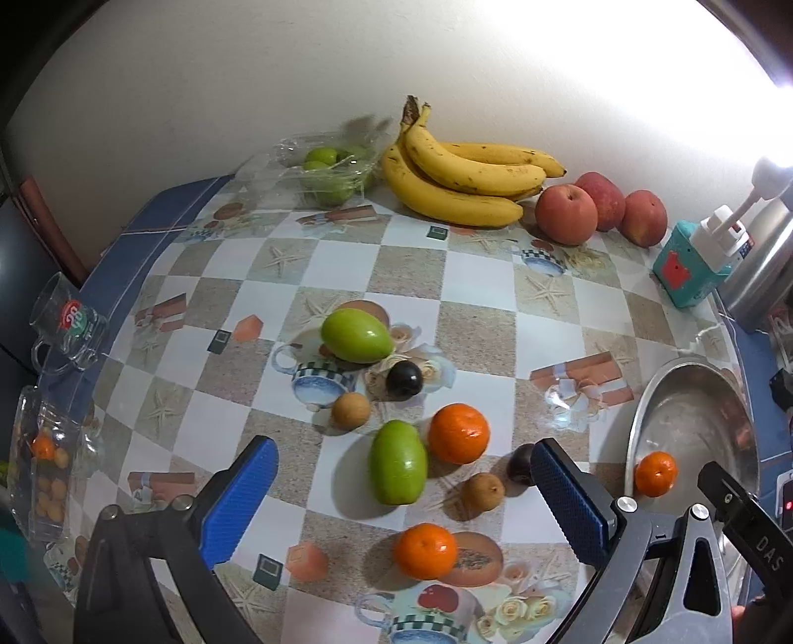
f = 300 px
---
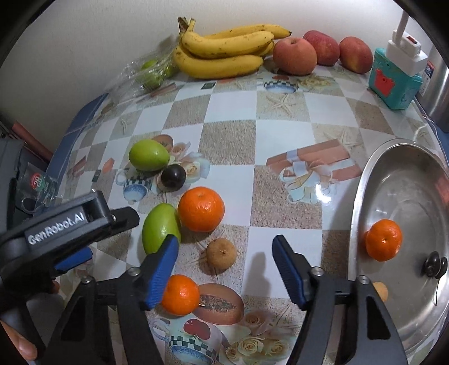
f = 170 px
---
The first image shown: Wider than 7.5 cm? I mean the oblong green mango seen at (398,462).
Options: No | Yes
No
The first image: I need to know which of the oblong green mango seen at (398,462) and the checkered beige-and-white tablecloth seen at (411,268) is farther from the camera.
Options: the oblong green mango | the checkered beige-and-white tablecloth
the checkered beige-and-white tablecloth
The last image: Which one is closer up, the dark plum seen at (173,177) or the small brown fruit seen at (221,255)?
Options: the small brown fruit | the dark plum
the small brown fruit
